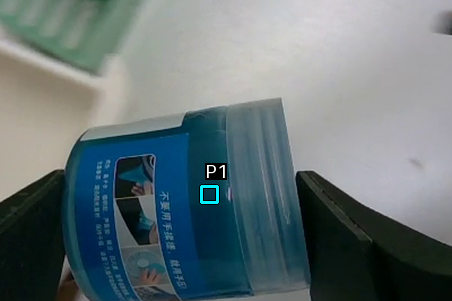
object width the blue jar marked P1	0.07 m
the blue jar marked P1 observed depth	0.12 m
